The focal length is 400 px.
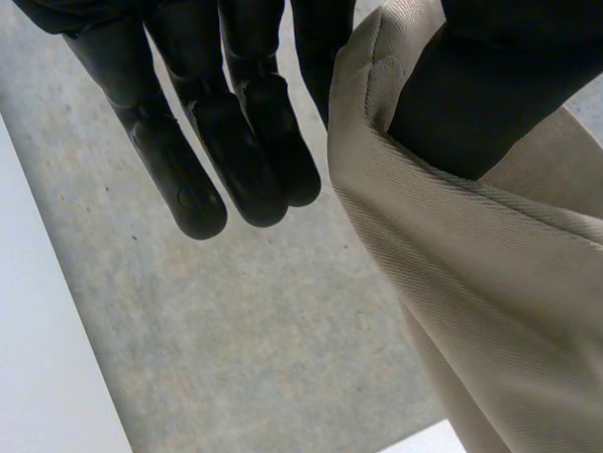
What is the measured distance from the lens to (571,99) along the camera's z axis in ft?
2.249

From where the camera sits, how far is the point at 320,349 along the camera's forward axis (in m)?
0.633

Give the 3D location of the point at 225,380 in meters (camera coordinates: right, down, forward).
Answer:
(-0.120, 0.244, 0.624)

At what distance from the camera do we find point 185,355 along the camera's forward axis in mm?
627

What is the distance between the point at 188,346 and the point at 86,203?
28.3cm

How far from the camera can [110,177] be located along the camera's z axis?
649 mm

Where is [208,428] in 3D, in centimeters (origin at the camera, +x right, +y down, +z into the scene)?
(-14.5, 31.6, 61.6)

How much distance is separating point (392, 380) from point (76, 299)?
1.704ft

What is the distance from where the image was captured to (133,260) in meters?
0.638

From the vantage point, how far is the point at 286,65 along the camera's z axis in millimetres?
677

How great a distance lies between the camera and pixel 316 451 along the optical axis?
24.30 inches

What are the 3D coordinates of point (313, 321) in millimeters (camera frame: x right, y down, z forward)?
(20, 152, 637)

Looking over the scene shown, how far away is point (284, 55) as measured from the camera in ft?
2.229

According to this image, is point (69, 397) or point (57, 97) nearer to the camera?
point (69, 397)

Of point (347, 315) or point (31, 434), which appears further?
point (347, 315)

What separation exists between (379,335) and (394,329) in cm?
2.7

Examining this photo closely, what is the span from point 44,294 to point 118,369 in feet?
0.523

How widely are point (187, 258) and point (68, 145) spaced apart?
0.889ft

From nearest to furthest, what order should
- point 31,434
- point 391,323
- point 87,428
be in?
point 31,434
point 87,428
point 391,323

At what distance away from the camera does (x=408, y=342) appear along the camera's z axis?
63.9 centimetres

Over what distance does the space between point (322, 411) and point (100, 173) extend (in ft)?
1.721

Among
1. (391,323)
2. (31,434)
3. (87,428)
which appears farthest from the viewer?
(391,323)
